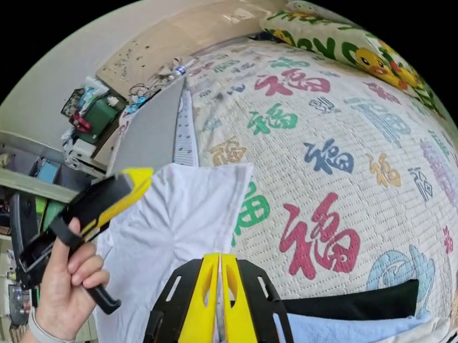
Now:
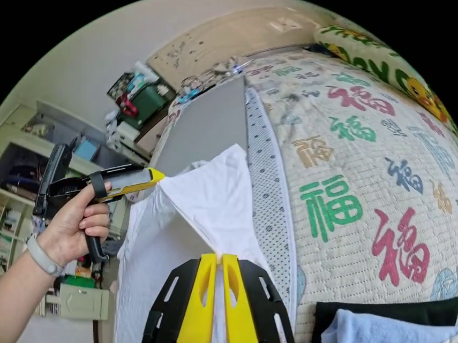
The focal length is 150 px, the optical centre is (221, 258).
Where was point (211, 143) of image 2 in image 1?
[147, 160]
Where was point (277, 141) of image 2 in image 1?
[198, 151]
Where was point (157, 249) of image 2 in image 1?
[114, 268]
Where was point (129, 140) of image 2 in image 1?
[86, 157]
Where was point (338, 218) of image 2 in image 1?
[244, 221]
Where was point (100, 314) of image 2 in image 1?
[90, 335]
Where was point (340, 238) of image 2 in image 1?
[247, 241]
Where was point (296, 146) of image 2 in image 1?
[212, 153]
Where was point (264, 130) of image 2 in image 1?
[188, 140]
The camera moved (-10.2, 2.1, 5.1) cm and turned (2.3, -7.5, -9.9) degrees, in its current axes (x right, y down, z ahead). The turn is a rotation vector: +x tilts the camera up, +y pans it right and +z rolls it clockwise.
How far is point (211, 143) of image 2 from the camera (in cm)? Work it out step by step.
Match in image 1: (147, 160)
Lens distortion: too large to triangulate
Estimated depth ~ 39.3 cm
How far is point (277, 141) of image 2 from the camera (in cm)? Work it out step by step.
Match in image 1: (198, 151)
Lens distortion: too large to triangulate
Estimated depth ~ 26.9 cm
